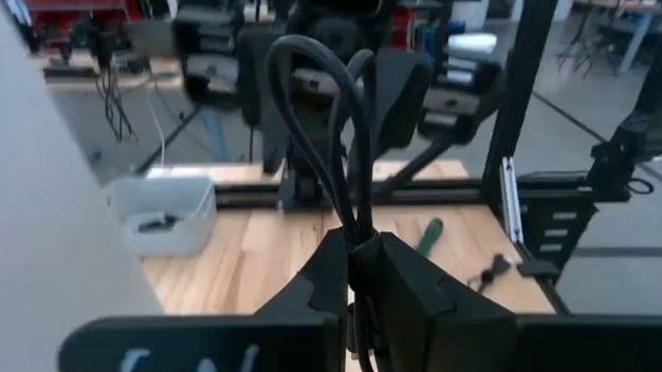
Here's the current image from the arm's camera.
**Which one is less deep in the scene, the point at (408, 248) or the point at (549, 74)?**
The point at (408, 248), by the look of it.

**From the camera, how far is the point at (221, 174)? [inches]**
31.1 inches.

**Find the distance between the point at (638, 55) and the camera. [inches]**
The depth is 151.4 inches.

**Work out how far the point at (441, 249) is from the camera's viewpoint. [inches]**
Close to 23.0 inches.

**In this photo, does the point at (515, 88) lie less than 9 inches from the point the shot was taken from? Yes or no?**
No

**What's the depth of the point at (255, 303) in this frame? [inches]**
Estimated at 19.7 inches.

